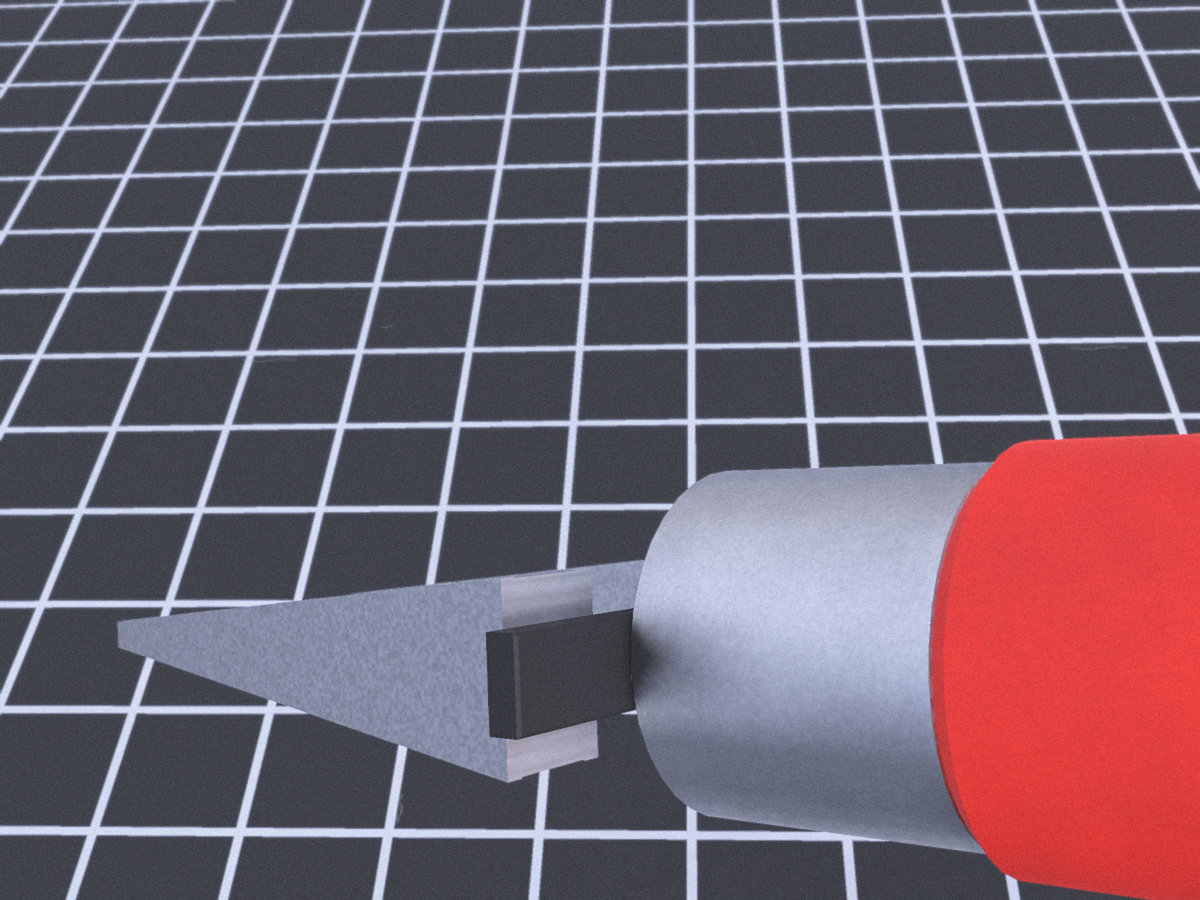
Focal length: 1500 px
Looking at this photo, what's the depth of pixel [1134, 525]? Answer in a sentence.
Answer: From the lens, pixel [1134, 525] is about 18.2 cm away.
Looking at this photo, what's the depth of pixel [957, 454]? Answer in a sentence.
Answer: From the lens, pixel [957, 454] is about 64.2 cm away.
Looking at this photo, what's the depth of pixel [909, 585]? Answer in a sentence.
Answer: From the lens, pixel [909, 585] is about 19.9 cm away.
Looking at this photo, what's the depth of pixel [465, 247]? Answer in a sentence.
Answer: From the lens, pixel [465, 247] is about 77.2 cm away.
